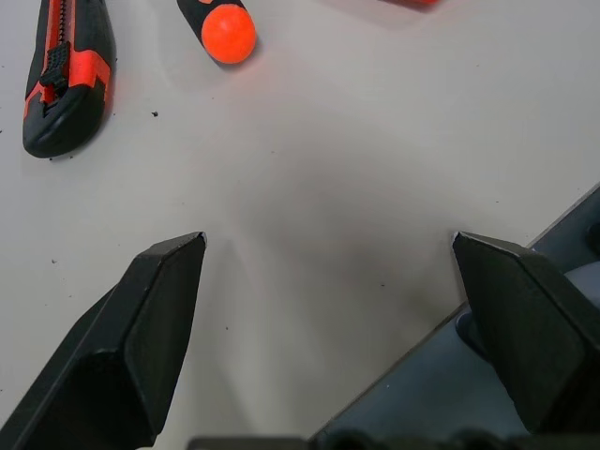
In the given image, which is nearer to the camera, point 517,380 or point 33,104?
point 517,380

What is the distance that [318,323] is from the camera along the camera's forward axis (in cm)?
10.5

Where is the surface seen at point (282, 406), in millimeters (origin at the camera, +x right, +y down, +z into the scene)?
(-4, 48, 99)

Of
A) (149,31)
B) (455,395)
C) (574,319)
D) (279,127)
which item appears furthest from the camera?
(149,31)

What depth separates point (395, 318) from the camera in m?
0.101

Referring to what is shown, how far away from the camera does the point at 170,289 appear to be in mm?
76

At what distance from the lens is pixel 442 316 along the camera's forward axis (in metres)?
0.100

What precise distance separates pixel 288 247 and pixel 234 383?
0.042 metres

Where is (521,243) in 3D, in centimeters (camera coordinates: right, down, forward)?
(6.1, 0.5, 10.1)

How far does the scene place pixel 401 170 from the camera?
11.4 centimetres

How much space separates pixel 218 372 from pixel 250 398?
0.012 m

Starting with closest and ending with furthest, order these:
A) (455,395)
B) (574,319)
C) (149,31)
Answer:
1. (574,319)
2. (455,395)
3. (149,31)

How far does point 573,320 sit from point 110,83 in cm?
19.9

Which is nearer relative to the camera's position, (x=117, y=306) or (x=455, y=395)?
(x=117, y=306)

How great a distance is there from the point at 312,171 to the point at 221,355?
6.4 cm

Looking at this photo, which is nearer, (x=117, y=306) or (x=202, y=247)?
(x=117, y=306)

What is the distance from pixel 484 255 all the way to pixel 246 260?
68 millimetres

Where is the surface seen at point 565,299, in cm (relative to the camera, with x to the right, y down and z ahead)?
(4.7, 1.3, 6.5)

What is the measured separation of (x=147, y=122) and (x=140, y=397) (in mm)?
128

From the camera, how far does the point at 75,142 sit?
16.3 cm

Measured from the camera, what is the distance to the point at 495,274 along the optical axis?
8.2 centimetres

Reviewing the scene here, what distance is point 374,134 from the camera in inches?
4.77

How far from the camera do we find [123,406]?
0.062 metres
